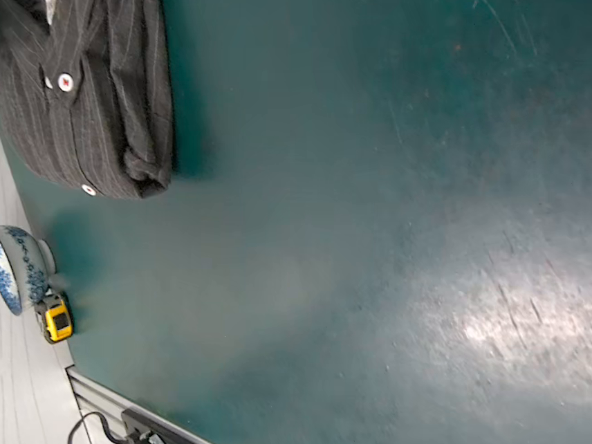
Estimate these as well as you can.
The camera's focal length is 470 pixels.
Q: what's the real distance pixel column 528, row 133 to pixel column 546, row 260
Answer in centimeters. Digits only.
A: 4.8
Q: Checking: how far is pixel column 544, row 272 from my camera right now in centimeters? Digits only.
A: 18.3
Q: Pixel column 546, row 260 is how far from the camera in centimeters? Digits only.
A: 18.1
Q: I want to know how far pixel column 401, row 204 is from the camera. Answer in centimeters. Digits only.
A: 22.6
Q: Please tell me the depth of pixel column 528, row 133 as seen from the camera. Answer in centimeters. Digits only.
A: 17.6
